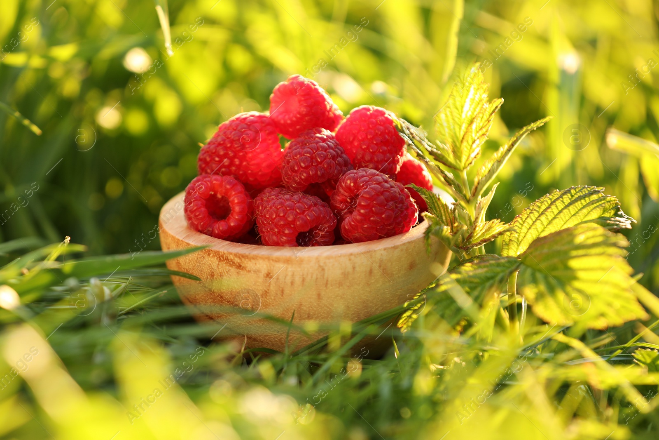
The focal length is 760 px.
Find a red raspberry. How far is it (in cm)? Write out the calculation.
Location: (372, 205)
Endpoints: (332, 194), (416, 220)
Apparent size = √((416 - 332)² + (220 - 194)²) = 88 px
Actual size ≈ 2.4 cm
Distance from the camera = focal length × actual size / apparent size = 760 × 2.4 / 88 = 20.7 cm
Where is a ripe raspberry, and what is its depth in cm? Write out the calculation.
Location: (244, 151)
Endpoints: (201, 149), (283, 152)
Apparent size = √((283 - 201)² + (152 - 149)²) = 82 px
Actual size ≈ 2.4 cm
Distance from the camera = focal length × actual size / apparent size = 760 × 2.4 / 82 = 22.2 cm
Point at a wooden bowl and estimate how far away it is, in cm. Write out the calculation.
Location: (296, 280)
Endpoints: (173, 280), (440, 274)
Apparent size = √((440 - 173)² + (280 - 274)²) = 267 px
Actual size ≈ 7.0 cm
Distance from the camera = focal length × actual size / apparent size = 760 × 7.0 / 267 = 19.9 cm
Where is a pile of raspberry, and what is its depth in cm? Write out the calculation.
Location: (306, 173)
Endpoints: (188, 185), (425, 169)
Apparent size = √((425 - 188)² + (185 - 169)²) = 238 px
Actual size ≈ 6.8 cm
Distance from the camera = focal length × actual size / apparent size = 760 × 6.8 / 238 = 21.7 cm
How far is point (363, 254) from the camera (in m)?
0.193
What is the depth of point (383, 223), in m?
0.201
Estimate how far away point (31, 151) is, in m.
0.287
